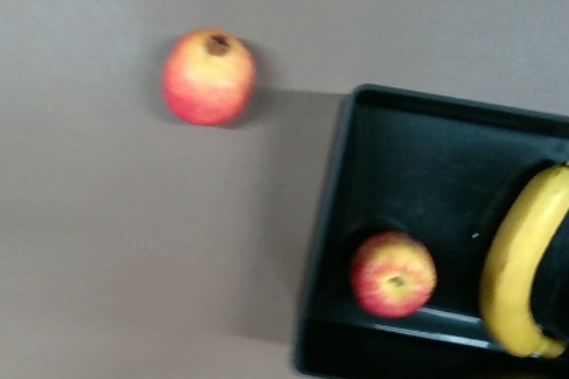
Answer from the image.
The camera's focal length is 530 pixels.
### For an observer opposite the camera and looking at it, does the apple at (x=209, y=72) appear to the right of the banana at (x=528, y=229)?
yes

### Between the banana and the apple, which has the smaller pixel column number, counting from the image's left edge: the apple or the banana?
the apple

